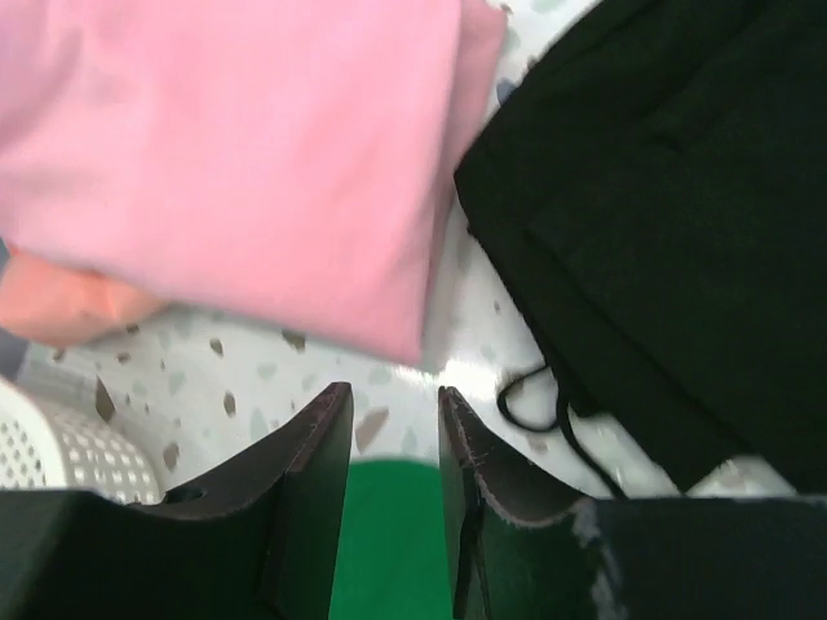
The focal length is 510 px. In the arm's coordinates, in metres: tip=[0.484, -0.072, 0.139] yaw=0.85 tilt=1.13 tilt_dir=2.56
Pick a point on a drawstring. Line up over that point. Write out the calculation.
Drawstring: at (561, 423)
Spot straight below the gripper: (449, 414)
Offset right in the image ≈ 0.045 m
Offset up in the image ≈ -0.003 m
Image right, in the arm's axes = (cos(yaw), sin(yaw)) = (cos(0.85), sin(0.85)) = (0.660, 0.751)
Image up, in the arm's axes = (-sin(yaw), cos(yaw)) = (-0.751, 0.660)
Move = offset right · image right + offset up · image up = 0.045 · (0.660, 0.751) + (-0.003) · (-0.751, 0.660) = (0.032, 0.032) m
Target = tip + move = (0.484, -0.072) + (0.032, 0.032) = (0.516, -0.040) m
Length of the move = √(0.032² + 0.032²) = 0.045 m
Lined up before moving (within 0.02 m)? 0.045 ≥ 0.02, so no
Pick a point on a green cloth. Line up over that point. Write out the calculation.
Green cloth: at (392, 562)
Spot straight below the gripper: (449, 414)
Offset right in the image ≈ -0.043 m
Offset up in the image ≈ -0.070 m
Image right, in the arm's axes = (cos(yaw), sin(yaw)) = (cos(0.85), sin(0.85)) = (0.660, 0.751)
Image up, in the arm's axes = (-sin(yaw), cos(yaw)) = (-0.751, 0.660)
Move = offset right · image right + offset up · image up = -0.043 · (0.660, 0.751) + (-0.070) · (-0.751, 0.660) = (0.024, -0.078) m
Target = tip + move = (0.484, -0.072) + (0.024, -0.078) = (0.508, -0.150) m
Length of the move = √(0.024² + (-0.078)²) = 0.082 m
Lined up before moving (within 0.02 m)? 0.082 ≥ 0.02, so no
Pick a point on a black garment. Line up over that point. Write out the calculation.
Black garment: at (641, 187)
Spot straight below the gripper: (449, 414)
Offset right in the image ≈ 0.086 m
Offset up in the image ≈ 0.090 m
Image right, in the arm's axes = (cos(yaw), sin(yaw)) = (cos(0.85), sin(0.85)) = (0.660, 0.751)
Image up, in the arm's axes = (-sin(yaw), cos(yaw)) = (-0.751, 0.660)
Move = offset right · image right + offset up · image up = 0.086 · (0.660, 0.751) + 0.090 · (-0.751, 0.660) = (-0.011, 0.124) m
Target = tip + move = (0.484, -0.072) + (-0.011, 0.124) = (0.473, 0.052) m
Length of the move = √((-0.011)² + 0.124²) = 0.124 m
Lined up before moving (within 0.02 m)? 0.124 ≥ 0.02, so no
